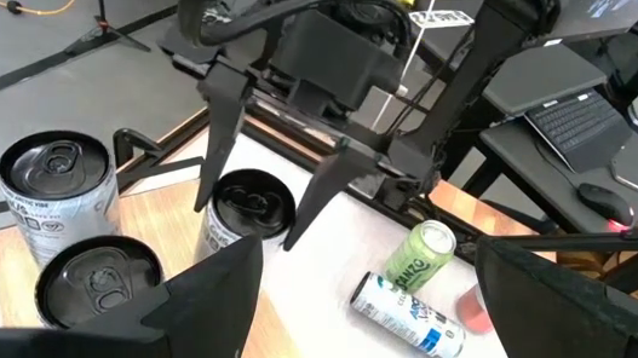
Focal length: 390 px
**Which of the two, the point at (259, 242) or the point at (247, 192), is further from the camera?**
The point at (247, 192).

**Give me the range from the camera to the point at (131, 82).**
I'd estimate 204.2 centimetres.

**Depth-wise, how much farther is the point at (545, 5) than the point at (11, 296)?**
Around 7.4 centimetres deeper.

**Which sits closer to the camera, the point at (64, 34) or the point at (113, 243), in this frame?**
It's the point at (113, 243).

